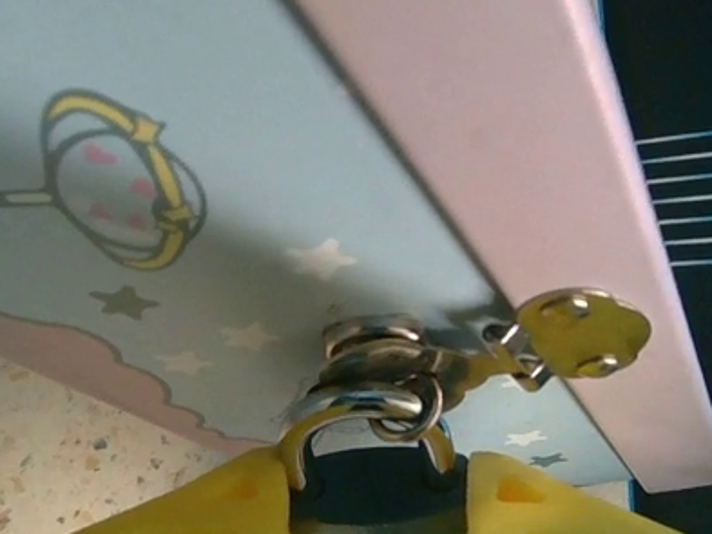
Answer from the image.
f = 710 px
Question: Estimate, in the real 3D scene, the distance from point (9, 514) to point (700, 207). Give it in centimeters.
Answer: about 60.4 cm

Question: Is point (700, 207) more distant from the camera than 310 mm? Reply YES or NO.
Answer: YES

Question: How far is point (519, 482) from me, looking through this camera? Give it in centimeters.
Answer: about 8.2 cm

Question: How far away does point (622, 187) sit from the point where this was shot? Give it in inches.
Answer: about 2.5 in

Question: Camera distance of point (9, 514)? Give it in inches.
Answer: about 4.7 in

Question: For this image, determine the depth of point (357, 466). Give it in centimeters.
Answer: about 8.7 cm

